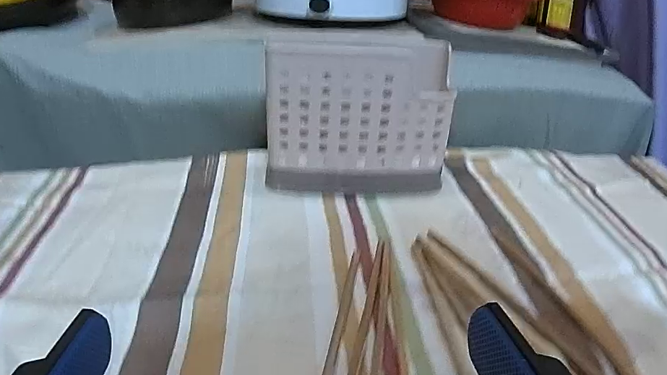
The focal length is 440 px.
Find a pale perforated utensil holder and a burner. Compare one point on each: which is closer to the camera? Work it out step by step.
Pale perforated utensil holder: pixel (358, 121), depth ≈ 40.8 cm
Burner: pixel (354, 2), depth ≈ 58.1 cm
Compare the depths: 40.8 < 58.1
Closer: pale perforated utensil holder
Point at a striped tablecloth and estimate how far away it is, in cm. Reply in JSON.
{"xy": [152, 283], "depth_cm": 32.4}
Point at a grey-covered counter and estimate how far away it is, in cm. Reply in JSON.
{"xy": [138, 81], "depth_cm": 55.6}
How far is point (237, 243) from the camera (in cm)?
37.4
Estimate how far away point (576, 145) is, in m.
0.600
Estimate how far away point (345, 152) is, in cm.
42.6
